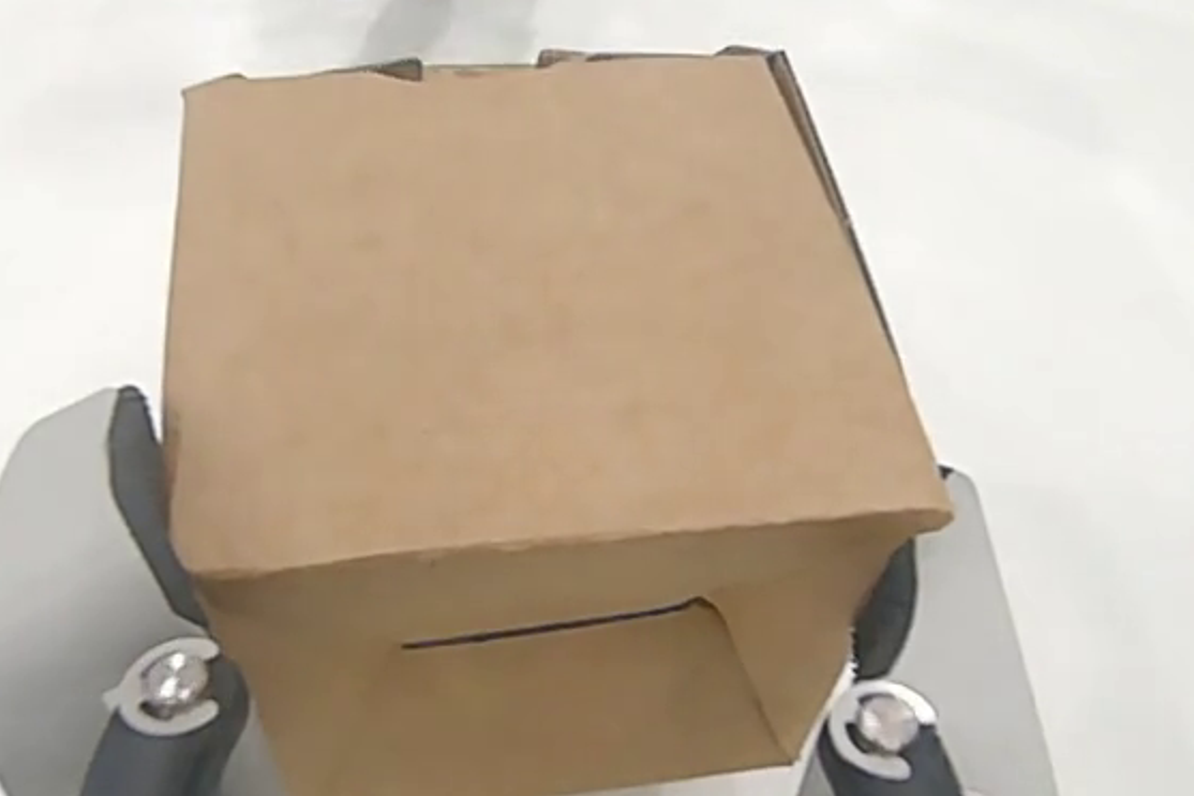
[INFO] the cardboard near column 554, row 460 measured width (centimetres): 7.6
